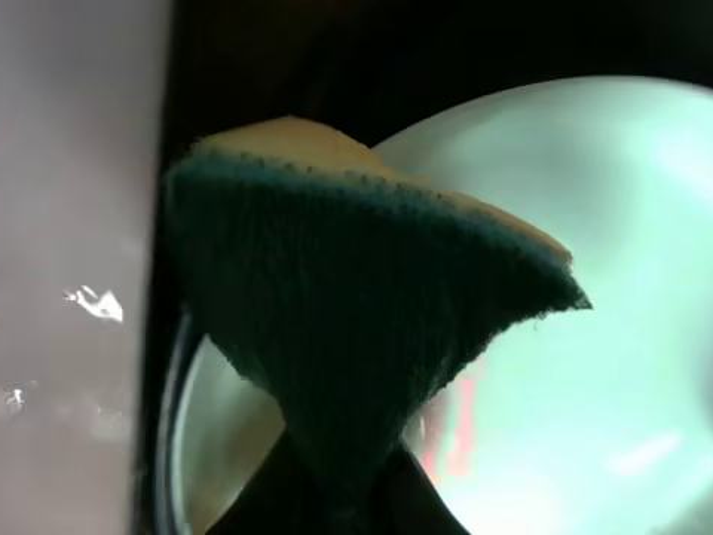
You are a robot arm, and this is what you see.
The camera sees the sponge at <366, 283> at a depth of 0.07 m.
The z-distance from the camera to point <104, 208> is 0.10 m.
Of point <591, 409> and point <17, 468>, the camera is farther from point <591, 409>.
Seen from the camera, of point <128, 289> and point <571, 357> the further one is point <571, 357>.
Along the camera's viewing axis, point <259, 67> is 0.10 m out.
